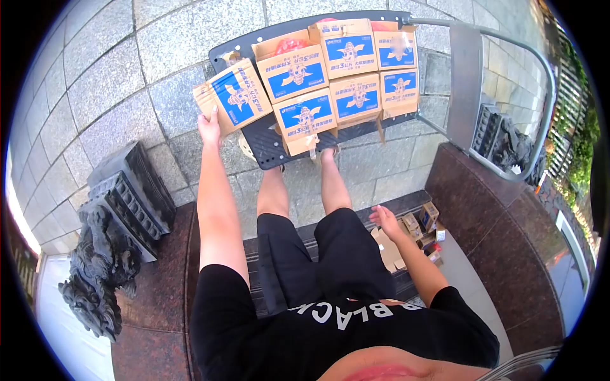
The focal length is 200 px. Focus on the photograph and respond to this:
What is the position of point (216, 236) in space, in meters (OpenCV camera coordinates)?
(-0.167, 0.092, 0.327)

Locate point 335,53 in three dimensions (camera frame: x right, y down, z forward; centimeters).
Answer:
(9.3, -42.7, 51.7)

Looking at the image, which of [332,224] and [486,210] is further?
[486,210]

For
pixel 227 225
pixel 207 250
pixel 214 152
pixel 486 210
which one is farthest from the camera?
pixel 486 210

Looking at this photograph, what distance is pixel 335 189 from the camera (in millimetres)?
842

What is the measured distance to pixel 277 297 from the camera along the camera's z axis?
0.475m

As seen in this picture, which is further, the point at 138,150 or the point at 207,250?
the point at 138,150

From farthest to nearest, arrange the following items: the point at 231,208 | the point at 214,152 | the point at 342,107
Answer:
the point at 342,107
the point at 214,152
the point at 231,208

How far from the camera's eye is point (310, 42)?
526mm

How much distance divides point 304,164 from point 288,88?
0.595m

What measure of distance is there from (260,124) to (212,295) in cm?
62.4

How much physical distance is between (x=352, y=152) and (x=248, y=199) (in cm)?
70.3

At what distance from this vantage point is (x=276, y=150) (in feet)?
2.687

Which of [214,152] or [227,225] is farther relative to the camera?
[214,152]

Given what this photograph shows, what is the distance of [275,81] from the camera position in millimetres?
533

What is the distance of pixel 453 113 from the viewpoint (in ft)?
1.817

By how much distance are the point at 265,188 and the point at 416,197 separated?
56.39 inches

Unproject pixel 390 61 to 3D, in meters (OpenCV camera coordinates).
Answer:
(0.304, -0.460, 0.564)

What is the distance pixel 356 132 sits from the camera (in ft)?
2.807

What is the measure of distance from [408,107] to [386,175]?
2.425ft

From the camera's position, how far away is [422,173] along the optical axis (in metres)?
1.511

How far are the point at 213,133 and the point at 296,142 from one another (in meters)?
0.301

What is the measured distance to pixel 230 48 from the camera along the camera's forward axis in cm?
50.4
